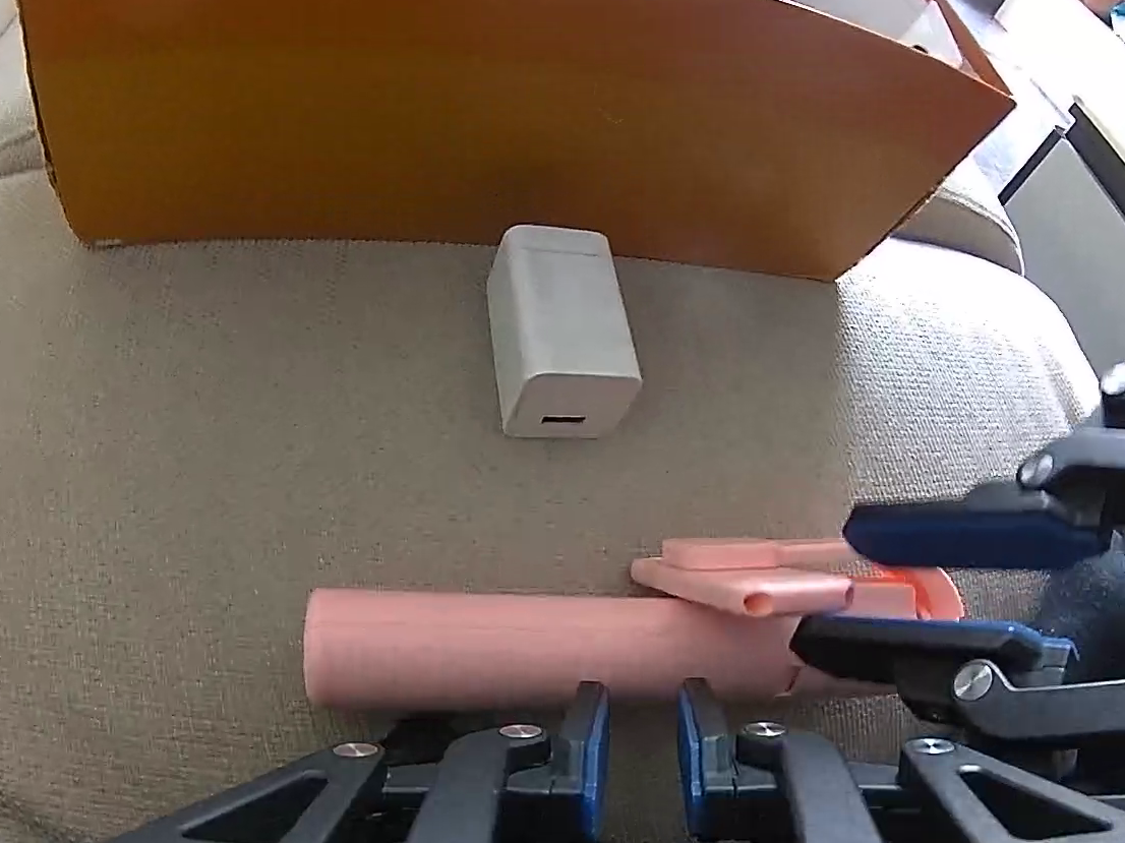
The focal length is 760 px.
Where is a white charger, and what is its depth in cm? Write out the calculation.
Location: (558, 346)
Endpoints: (491, 340), (629, 323)
Span in the image = √((629 - 491)² + (340 - 323)²) = 139 px
Real span ≈ 4.0 cm
Distance from the camera = focal length · real span / span in the image = 760 · 4.0 / 139 = 21.9 cm
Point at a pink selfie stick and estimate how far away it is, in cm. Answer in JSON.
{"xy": [541, 641], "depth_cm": 16.3}
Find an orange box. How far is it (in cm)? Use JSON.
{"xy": [439, 104], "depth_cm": 17.9}
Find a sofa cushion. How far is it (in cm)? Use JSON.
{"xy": [134, 447], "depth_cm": 16.9}
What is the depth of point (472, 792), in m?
0.085
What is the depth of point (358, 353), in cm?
20.7
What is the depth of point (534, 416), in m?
0.207
